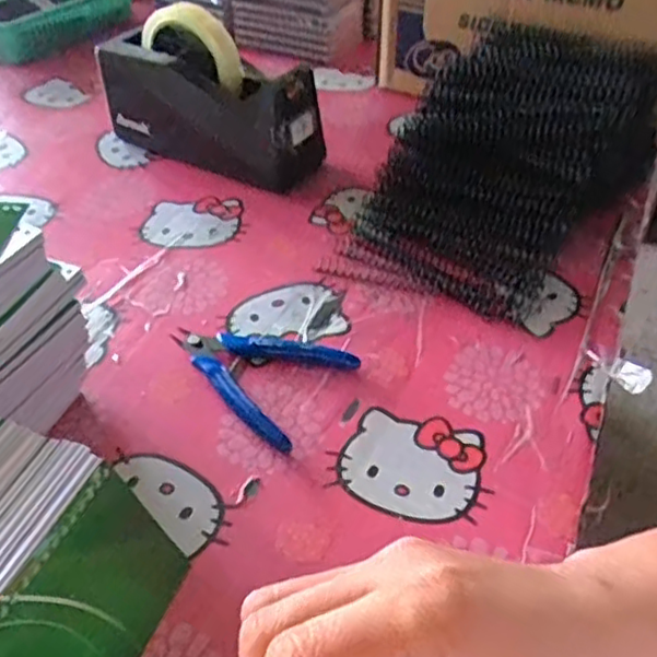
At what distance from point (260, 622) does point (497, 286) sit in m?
0.375

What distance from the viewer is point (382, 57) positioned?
753mm

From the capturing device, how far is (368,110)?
2.403ft

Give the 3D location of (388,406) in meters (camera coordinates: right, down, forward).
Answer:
(0.038, 0.048, 0.443)

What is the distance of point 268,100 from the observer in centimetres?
57.9

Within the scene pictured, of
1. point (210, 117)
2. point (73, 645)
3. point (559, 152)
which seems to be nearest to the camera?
point (73, 645)

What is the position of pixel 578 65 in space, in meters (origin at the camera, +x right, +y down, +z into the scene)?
(0.199, -0.210, 0.564)

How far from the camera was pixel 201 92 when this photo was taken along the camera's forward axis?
1.969ft

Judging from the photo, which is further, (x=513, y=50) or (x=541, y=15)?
(x=541, y=15)

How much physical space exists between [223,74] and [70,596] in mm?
450

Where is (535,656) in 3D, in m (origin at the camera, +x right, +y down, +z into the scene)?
(0.050, 0.080, 0.172)

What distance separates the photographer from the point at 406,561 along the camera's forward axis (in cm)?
18.8

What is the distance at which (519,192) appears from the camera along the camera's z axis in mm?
548

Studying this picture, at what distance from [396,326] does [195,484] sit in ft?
0.588

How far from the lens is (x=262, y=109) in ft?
1.913

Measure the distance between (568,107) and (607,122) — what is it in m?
0.033

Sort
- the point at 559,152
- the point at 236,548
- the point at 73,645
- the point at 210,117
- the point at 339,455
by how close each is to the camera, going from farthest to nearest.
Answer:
the point at 210,117 → the point at 559,152 → the point at 339,455 → the point at 236,548 → the point at 73,645

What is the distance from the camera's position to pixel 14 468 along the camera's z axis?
12.59 inches

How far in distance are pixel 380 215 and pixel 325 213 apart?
0.049 m

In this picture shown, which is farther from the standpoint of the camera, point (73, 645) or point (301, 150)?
point (301, 150)

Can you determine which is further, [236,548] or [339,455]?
[339,455]

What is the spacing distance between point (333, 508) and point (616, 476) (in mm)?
1191

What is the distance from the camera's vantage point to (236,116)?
595 mm
